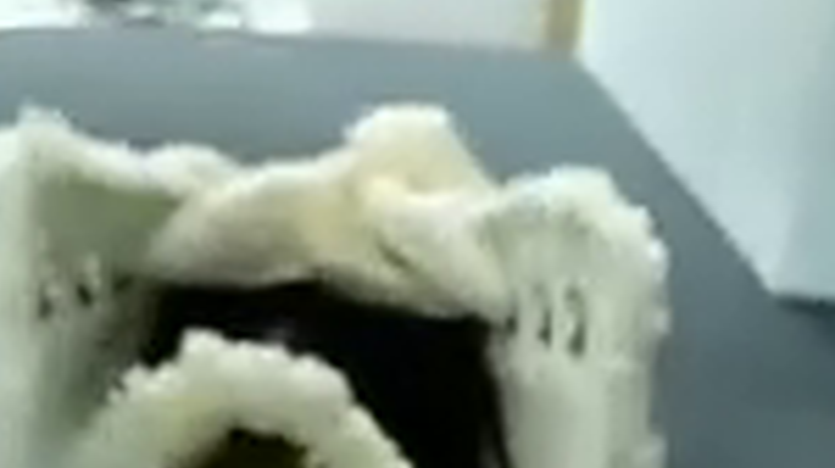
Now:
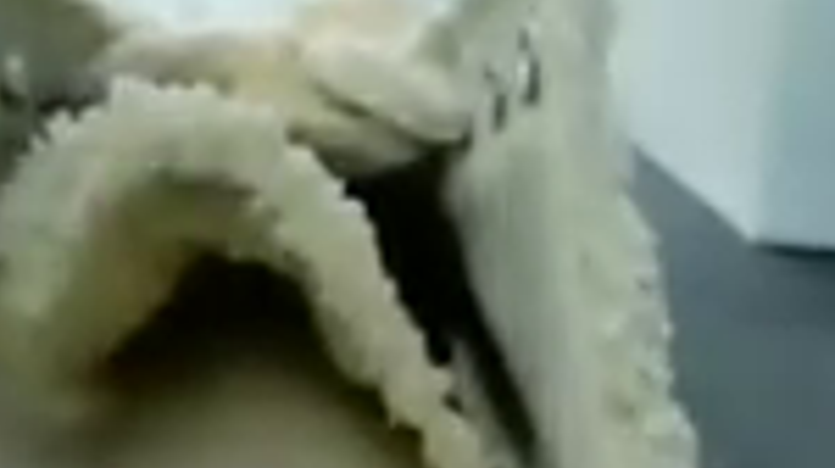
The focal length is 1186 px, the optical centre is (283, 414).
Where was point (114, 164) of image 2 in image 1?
[188, 422]
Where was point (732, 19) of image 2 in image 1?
[767, 68]
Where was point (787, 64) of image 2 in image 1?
[818, 126]
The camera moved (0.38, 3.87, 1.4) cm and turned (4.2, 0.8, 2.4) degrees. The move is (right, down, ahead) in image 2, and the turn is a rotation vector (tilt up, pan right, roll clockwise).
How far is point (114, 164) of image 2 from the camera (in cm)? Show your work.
In image 1: (188, 422)
Lens distortion: small
With the camera's turn undone = (188, 422) rotated by (-4.2, -0.8, -2.4) degrees = (173, 514)
Parallax in y = 514 - 164 = 350 px
Pixels from centre = 514 - 414 = 100 px
Depth = (focal length · move down - pixels from centre · move ahead) / parallax = (1186 · 3.87 - 100 · 1.4) / 350 = (4589.82 - 140) / 350 = 4449.82 / 350 = 12.7 cm
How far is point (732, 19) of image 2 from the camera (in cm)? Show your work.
In image 1: (767, 68)
Lens distortion: too large to triangulate
Estimated depth ≈ 38.9 cm
